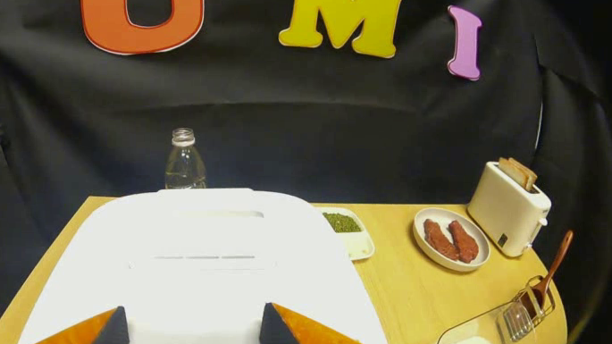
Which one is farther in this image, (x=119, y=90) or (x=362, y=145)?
(x=362, y=145)

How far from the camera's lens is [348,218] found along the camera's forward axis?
58.0 cm

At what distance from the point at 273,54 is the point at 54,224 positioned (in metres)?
0.830

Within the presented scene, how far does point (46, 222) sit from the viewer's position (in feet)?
1.869

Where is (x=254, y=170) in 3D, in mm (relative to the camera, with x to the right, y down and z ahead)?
(-135, -5, 739)

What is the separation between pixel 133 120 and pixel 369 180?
2.237ft

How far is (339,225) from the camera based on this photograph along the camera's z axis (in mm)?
550

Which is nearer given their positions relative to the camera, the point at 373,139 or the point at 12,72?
the point at 12,72

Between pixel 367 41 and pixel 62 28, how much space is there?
73.8 cm

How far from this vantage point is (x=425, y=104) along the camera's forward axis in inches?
31.90

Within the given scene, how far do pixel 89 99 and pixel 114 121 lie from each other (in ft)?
0.295

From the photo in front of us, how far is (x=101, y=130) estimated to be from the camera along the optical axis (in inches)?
21.35

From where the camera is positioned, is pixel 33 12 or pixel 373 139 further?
pixel 373 139

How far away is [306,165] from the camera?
2.567 feet

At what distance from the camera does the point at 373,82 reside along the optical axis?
0.728 meters

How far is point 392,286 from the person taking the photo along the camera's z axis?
1.402ft

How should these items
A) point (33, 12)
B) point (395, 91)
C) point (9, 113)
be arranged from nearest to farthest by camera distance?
1. point (33, 12)
2. point (9, 113)
3. point (395, 91)

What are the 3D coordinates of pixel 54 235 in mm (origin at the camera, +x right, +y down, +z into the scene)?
(-755, 213, 603)

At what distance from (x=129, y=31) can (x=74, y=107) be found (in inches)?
9.66

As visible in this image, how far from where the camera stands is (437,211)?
0.647 m

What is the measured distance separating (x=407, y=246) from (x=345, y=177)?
34.4cm

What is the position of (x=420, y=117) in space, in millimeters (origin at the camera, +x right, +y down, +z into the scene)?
(365, -191, 823)

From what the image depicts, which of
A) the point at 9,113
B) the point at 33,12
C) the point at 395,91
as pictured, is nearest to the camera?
the point at 33,12
